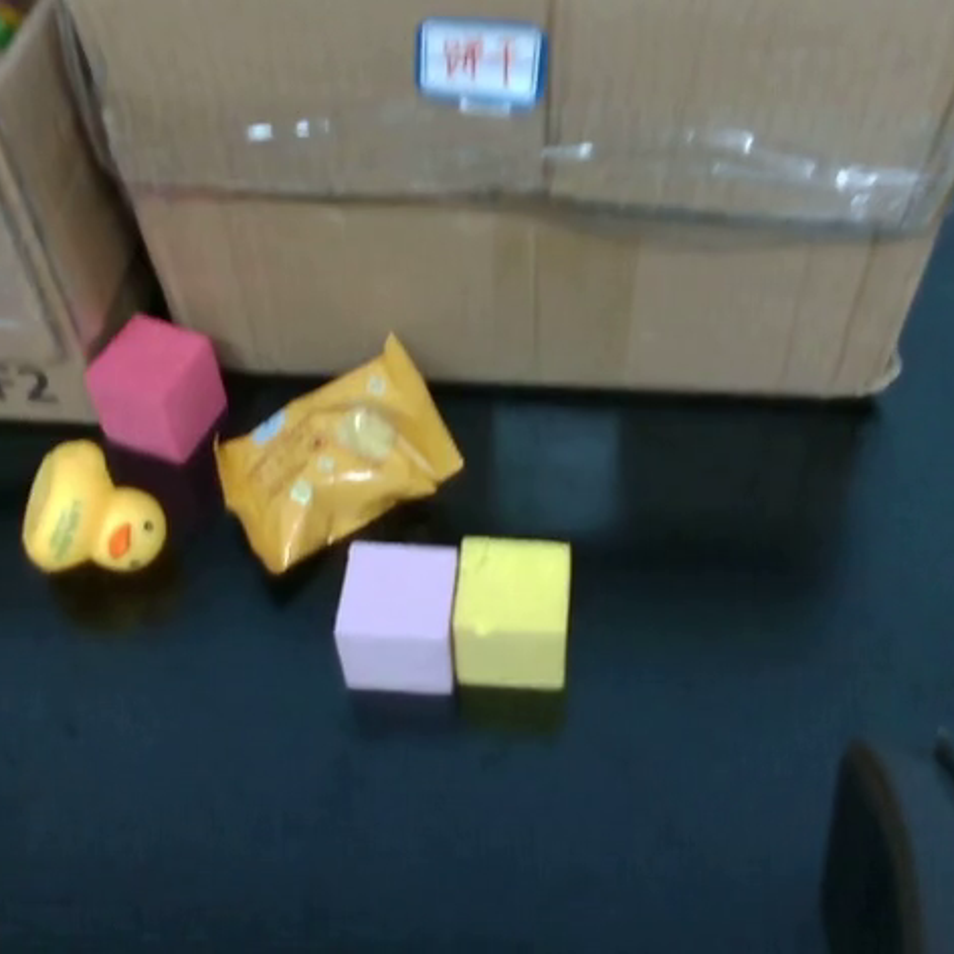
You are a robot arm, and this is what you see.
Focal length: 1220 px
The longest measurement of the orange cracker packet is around 3.2 inches.
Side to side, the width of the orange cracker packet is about 2.0 inches.
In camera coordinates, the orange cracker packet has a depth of 17.3 inches.
